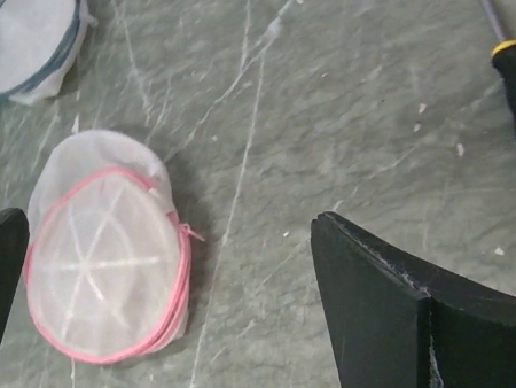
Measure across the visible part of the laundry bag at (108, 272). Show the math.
Real size ≈ 19.0 cm
Opposite edges: (103, 363), (116, 132)
Size in the image = √((116 − 103)² + (363 − 132)²) = 231 px
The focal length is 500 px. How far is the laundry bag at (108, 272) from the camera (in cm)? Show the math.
Depth = focal length × real size / size in the image = 500 × 19.0 / 231 = 41.1 cm
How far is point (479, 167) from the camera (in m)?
0.311
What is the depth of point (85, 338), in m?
0.399
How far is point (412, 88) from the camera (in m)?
0.350
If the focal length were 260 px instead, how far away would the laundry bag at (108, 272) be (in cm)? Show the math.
Depth = focal length × real size / size in the image = 260 × 19.0 / 231 = 21.4 cm
